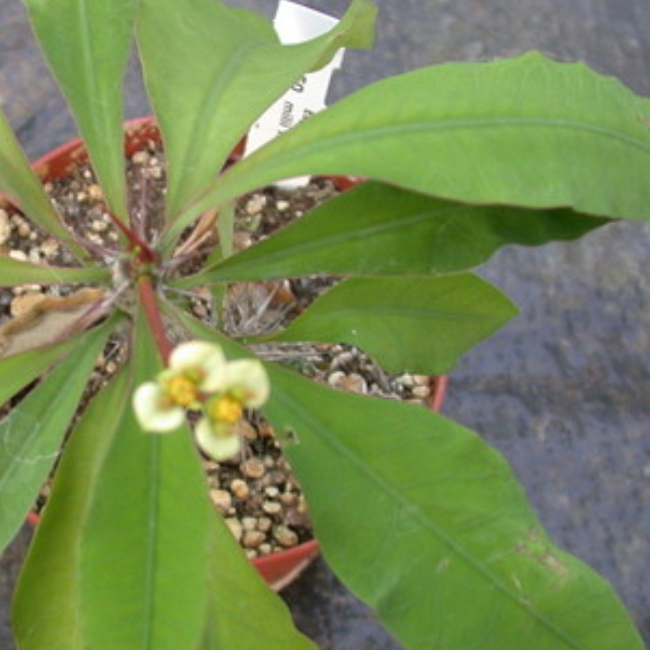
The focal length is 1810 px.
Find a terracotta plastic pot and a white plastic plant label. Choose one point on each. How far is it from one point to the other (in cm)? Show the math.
Terracotta plastic pot: pixel (61, 169), depth ≈ 39.1 cm
White plastic plant label: pixel (305, 87), depth ≈ 35.9 cm
Offset across the image ≈ 5.1 cm
Depth offset = 39.1 - 35.9 = 3.2 cm
Distance = sqrt(offset across the image^2 + depth offset^2) = sqrt(5.1^2 + 3.2^2) = 6.0 cm
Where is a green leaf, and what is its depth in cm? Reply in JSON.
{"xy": [484, 143], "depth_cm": 29.4}
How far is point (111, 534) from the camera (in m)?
0.282
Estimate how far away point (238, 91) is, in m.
0.322
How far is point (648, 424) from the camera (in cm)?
42.6
